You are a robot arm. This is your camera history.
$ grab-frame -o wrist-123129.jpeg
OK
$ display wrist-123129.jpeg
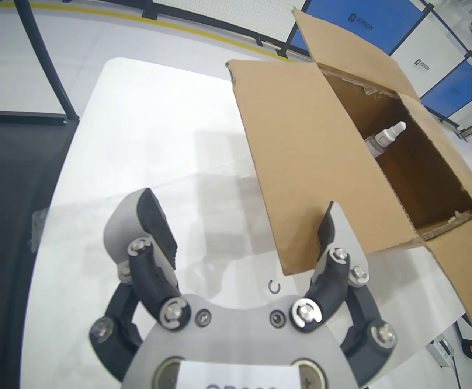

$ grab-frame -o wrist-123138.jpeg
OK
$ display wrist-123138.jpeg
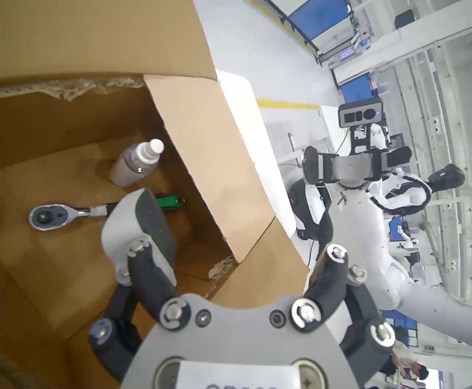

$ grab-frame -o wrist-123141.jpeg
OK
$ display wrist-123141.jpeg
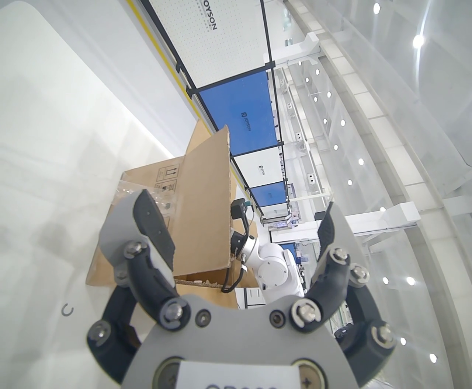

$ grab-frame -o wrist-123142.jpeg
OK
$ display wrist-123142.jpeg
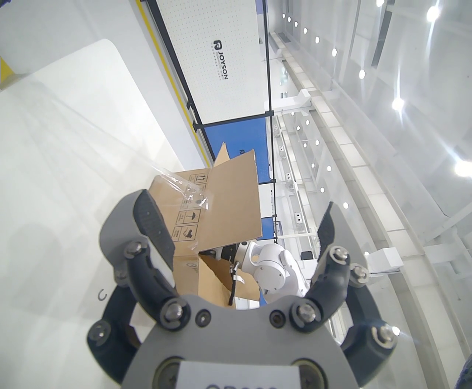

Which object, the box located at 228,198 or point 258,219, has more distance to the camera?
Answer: The box located at 228,198.
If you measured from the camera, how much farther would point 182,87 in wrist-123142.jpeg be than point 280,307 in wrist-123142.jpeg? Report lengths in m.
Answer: 2.156 m.
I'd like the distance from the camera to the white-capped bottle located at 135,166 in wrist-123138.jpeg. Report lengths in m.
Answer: 0.207 m.
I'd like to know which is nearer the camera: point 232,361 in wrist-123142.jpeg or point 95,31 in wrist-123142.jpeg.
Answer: Point 232,361 in wrist-123142.jpeg.
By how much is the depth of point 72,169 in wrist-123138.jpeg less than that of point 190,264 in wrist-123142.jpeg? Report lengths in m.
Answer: 0.065 m.
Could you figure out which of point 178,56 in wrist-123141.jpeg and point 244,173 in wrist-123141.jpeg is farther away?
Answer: Point 244,173 in wrist-123141.jpeg.
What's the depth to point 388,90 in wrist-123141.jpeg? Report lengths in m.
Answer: 4.290 m.
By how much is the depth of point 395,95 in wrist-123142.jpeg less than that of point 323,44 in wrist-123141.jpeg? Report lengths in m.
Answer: 1.501 m.
